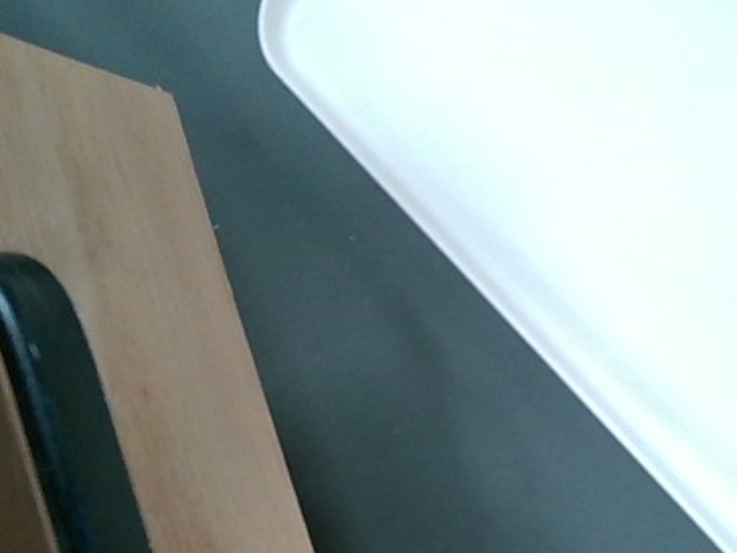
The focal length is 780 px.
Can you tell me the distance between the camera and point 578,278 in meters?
0.351

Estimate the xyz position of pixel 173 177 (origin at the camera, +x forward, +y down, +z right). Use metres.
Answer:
(0.245, -0.030, -0.059)

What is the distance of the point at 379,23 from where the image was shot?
1.285 ft

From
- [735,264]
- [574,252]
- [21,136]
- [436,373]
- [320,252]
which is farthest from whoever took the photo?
[320,252]

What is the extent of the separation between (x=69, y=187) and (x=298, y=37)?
231mm

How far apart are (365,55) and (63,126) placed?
210 mm

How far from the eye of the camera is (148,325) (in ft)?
0.684

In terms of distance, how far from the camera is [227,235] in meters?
0.432

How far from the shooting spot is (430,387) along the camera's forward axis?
384 mm

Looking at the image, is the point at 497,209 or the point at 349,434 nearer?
the point at 497,209

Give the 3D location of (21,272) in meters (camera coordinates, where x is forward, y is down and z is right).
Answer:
(0.132, 0.000, -0.056)

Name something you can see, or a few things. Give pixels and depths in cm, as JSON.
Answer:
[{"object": "handle", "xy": [79, 468], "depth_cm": 11.8}]

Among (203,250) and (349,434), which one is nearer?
(203,250)

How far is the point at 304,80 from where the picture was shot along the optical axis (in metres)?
0.409

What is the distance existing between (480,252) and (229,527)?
0.676ft

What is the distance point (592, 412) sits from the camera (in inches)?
13.77

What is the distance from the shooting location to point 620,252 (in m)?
0.343

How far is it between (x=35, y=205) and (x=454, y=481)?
251 millimetres
